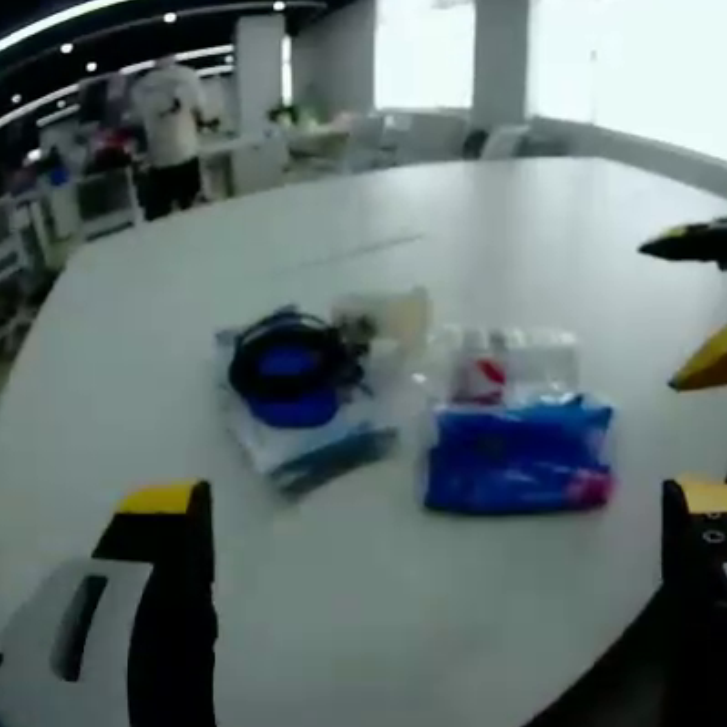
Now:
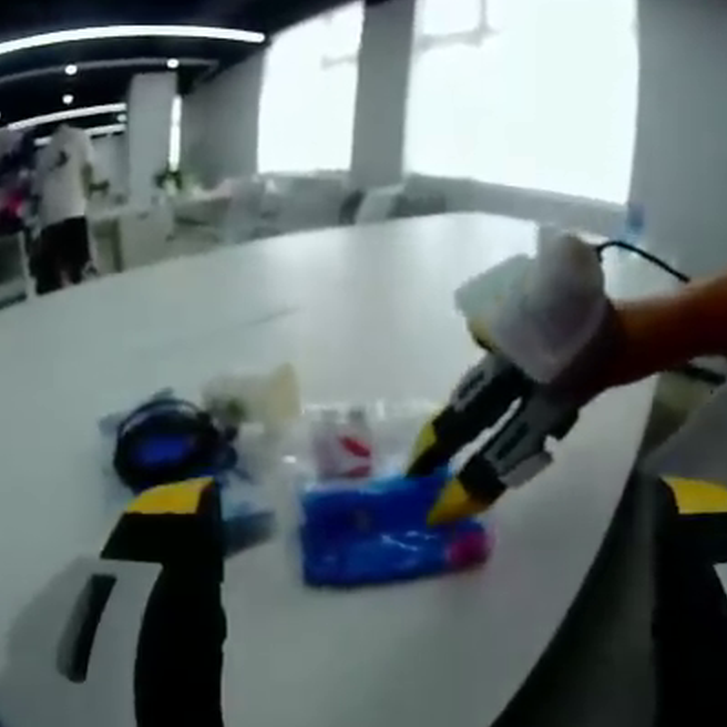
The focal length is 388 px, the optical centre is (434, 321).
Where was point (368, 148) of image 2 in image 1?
[490, 88]
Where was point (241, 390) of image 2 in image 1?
[372, 307]
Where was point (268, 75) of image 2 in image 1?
[381, 16]
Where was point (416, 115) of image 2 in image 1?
[538, 57]
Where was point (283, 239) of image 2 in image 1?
[404, 170]
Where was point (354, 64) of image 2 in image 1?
[470, 5]
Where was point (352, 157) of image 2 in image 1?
[474, 96]
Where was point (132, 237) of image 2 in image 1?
[245, 168]
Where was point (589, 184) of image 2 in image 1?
[711, 141]
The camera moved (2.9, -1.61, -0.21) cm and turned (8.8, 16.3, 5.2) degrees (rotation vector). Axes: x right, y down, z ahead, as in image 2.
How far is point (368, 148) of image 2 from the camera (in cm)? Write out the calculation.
In image 1: (490, 88)
Lens distortion: too large to triangulate
Depth ~ 310.2 cm
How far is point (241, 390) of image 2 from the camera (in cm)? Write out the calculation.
In image 1: (372, 307)
Lens distortion: too large to triangulate
Depth ~ 31.8 cm
